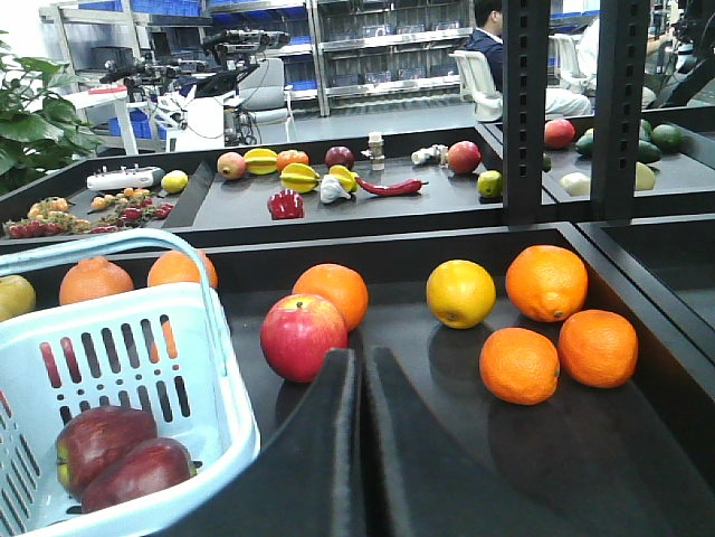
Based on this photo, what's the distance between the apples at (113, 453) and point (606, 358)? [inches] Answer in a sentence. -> Measured in 3D, the distance from the apples at (113, 453) to point (606, 358) is 17.3 inches.
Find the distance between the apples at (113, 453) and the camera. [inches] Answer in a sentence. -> Measured from the camera, the apples at (113, 453) is 17.6 inches away.
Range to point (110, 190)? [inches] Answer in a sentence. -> From where the picture was taken, point (110, 190) is about 59.0 inches away.
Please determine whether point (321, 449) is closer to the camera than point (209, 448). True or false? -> true
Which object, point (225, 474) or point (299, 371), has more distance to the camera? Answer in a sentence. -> Of point (225, 474) and point (299, 371), the camera is farther from point (299, 371).
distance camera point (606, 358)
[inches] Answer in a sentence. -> Measured from the camera, point (606, 358) is 20.8 inches away.
